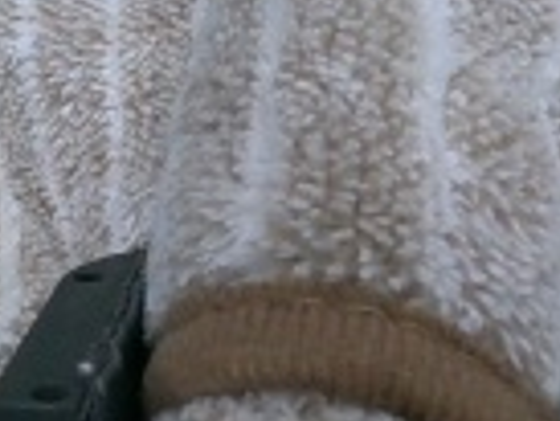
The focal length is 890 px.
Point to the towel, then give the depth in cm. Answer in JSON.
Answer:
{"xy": [382, 71], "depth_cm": 9.0}

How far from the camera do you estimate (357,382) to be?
7.2 centimetres

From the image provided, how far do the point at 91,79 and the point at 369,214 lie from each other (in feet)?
0.16

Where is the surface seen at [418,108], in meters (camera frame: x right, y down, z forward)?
(0.014, -0.010, 0.089)

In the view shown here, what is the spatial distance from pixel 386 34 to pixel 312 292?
0.101 ft

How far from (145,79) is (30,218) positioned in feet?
0.08

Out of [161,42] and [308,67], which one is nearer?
[308,67]

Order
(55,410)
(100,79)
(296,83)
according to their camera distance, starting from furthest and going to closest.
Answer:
(100,79) → (296,83) → (55,410)

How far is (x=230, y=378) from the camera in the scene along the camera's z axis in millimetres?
74

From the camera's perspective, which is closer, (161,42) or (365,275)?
(365,275)

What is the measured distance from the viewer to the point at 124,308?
8.7 cm

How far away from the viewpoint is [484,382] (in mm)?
74

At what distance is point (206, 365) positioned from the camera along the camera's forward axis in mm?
76

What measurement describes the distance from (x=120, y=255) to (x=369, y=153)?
31 millimetres

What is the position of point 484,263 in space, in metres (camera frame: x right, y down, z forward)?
(0.018, 0.005, 0.081)

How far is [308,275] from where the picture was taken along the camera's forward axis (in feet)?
0.26

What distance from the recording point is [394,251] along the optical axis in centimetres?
7.9

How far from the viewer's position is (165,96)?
0.372 feet
